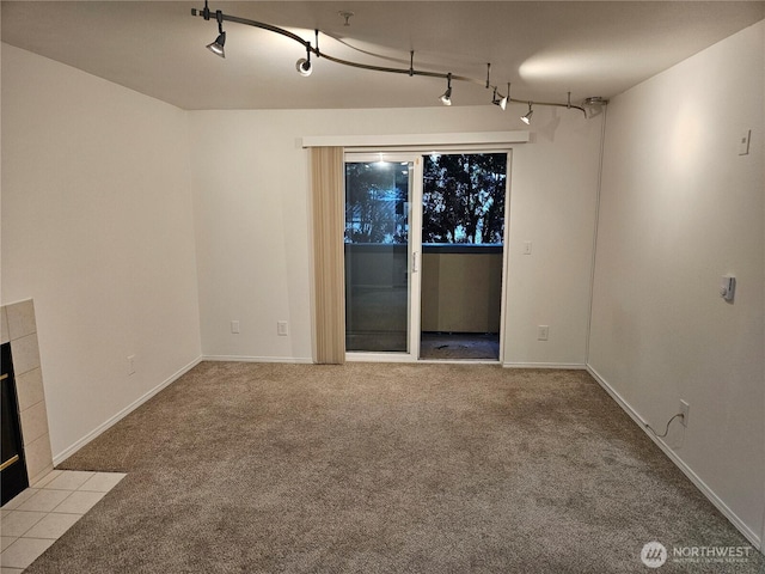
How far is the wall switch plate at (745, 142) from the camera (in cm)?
212.9
